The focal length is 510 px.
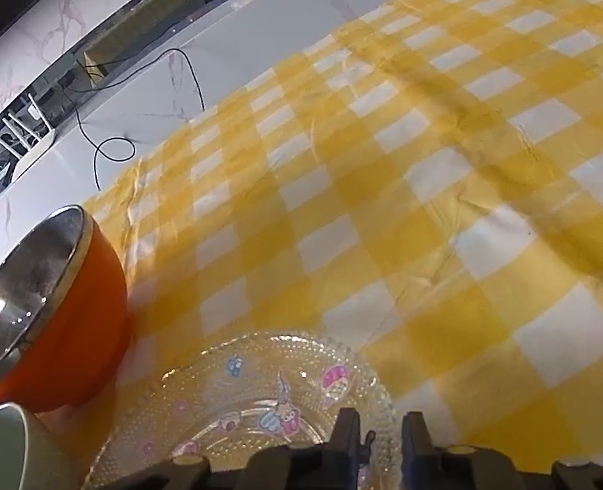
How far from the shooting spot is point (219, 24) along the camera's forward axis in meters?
1.34

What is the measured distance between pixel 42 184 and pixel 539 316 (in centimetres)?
157.3

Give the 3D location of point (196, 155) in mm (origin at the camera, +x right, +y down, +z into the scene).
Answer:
(-87, -74, 425)

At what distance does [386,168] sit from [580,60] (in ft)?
0.43

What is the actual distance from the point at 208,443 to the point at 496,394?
0.348ft

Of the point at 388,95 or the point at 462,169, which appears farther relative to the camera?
the point at 388,95

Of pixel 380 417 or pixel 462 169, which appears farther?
pixel 462 169

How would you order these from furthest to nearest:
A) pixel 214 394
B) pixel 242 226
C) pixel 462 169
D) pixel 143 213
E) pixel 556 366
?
pixel 143 213 > pixel 242 226 > pixel 462 169 > pixel 214 394 > pixel 556 366

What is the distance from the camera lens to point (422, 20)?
39.9 centimetres

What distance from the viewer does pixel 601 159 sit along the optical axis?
0.658ft

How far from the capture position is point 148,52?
1.50 m

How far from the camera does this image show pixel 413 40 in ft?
1.24

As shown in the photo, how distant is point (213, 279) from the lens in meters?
0.29

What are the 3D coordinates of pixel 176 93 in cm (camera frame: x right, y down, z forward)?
(-36.2, -43.4, 142.3)

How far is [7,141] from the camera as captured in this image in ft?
5.11

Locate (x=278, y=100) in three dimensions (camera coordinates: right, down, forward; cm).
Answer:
(-2.1, -11.8, 41.8)

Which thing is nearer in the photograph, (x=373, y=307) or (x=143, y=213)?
(x=373, y=307)

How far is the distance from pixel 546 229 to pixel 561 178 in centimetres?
3.2

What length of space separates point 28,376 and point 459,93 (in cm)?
28.0

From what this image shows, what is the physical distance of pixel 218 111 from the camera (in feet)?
1.56

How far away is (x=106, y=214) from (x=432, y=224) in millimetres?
327

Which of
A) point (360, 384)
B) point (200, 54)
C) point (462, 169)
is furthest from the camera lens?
point (200, 54)

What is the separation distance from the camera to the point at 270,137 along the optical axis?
0.38m
